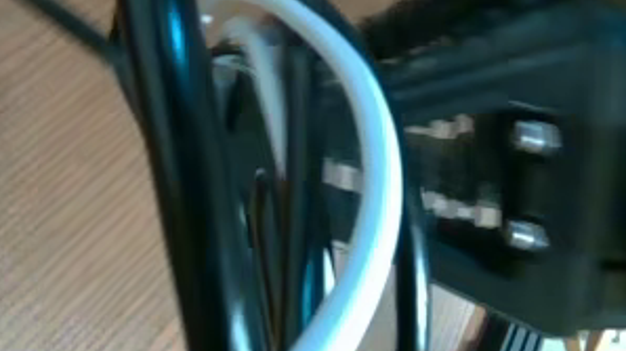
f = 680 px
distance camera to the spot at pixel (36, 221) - 27 cm
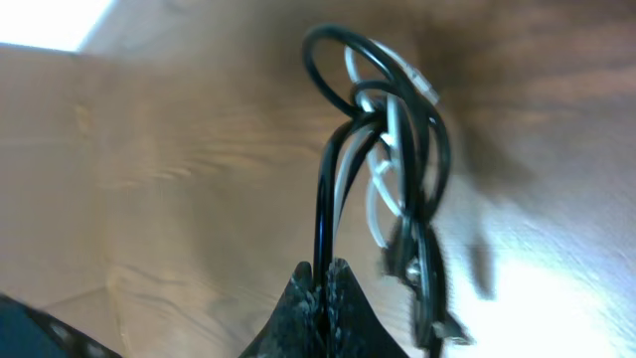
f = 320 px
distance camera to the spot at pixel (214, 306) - 50 cm
